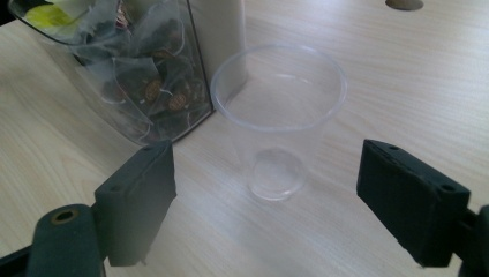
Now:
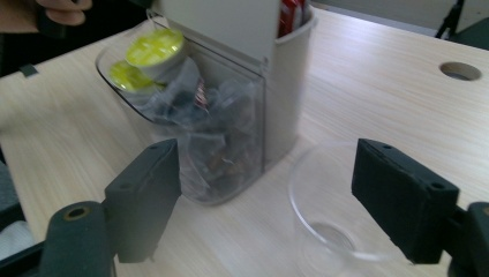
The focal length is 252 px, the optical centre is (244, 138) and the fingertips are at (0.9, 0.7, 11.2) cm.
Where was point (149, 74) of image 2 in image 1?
[70, 10]
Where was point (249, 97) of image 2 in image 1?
[173, 15]
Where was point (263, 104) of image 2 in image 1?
[193, 26]
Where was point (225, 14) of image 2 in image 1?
out of view
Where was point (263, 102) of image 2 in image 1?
[192, 23]
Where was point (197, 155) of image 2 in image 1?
[129, 84]
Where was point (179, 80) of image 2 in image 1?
[97, 5]
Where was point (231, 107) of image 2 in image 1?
[155, 27]
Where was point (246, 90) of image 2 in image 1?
[167, 7]
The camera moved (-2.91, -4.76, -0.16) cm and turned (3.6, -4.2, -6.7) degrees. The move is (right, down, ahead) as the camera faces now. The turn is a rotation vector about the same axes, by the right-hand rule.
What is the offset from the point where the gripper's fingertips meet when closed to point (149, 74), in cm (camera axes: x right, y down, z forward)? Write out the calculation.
In image 1: (70, 10)
Lens distortion: small
Without the rotation = (70, 10) rotated by (-3.6, 4.2, 6.7) degrees = (114, 17)
Disparity in y = 17 - 74 = -57 px
Pixels from centre = 17 - 138 = -121 px
Depth = (focal length × move down - pixels from centre × move ahead) / disparity = (252 × (-4.76) - (-121) × (-0.16)) / (-57) = (-1199.52 - 19.36) / (-57) = -1218.88 / (-57) = 21.4 cm
Right of the camera = (x - centre x) × depth / focal length = (149 - 244) × 21.4 / 252 = -8.1 cm
Down from the camera = (y - centre y) × depth / focal length = (74 - 138) × 21.4 / 252 = -5.4 cm
Offset = (right, down, depth) - fingertips = (-8.1, -5.4, 21.4) - (0.9, 0.7, 11.2) = (-9.0, -6.1, 10.2) cm
Between the fingers? no
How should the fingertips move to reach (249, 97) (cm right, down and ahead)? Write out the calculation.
In image 1: (173, 15)
Lens distortion: small
Without the rotation = (173, 15) rotated by (-3.6, 4.2, 6.7) degrees = (207, 30)
Disparity in y = 30 - 97 = -67 px
Pixels from centre = 30 - 138 = -108 px
Depth = (focal length × move down - pixels from centre × move ahead) / disparity = (252 × (-4.76) - (-108) × (-0.16)) / (-67) = (-1199.52 - 17.28) / (-67) = -1216.8 / (-67) = 18.2 cm
Right of the camera = (x - centre x) × depth / focal length = (249 - 244) × 18.2 / 252 = 0.4 cm
Down from the camera = (y - centre y) × depth / focal length = (97 - 138) × 18.2 / 252 = -3.0 cm
Offset = (right, down, depth) - fingertips = (0.4, -3.0, 18.2) - (0.9, 0.7, 11.2) = (-0.5, -3.7, 7.0) cm
Between the fingers? no
